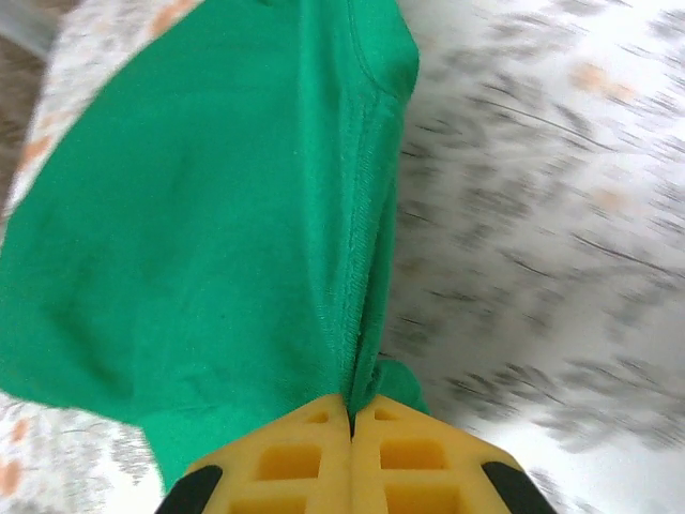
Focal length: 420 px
> Give me the depth of the point at 515,387.
[A] 0.093 m
[B] 0.186 m
[B]
> Could you estimate how far the point at 622,17 is from the camera?
[A] 0.426 m
[B] 0.881 m
[C] 0.206 m
[C]
> Compared to the point at 161,353, how much farther from the lens is the point at 187,144?
[A] 0.024 m
[B] 0.080 m
[C] 0.013 m
[D] 0.044 m
[D]
> What is the true 3D distance from the point at 622,17 to the point at 443,330?
[A] 0.180 m
[B] 0.324 m
[A]
> Camera distance of the point at 443,330?
[A] 0.424 m
[B] 0.209 m
[B]
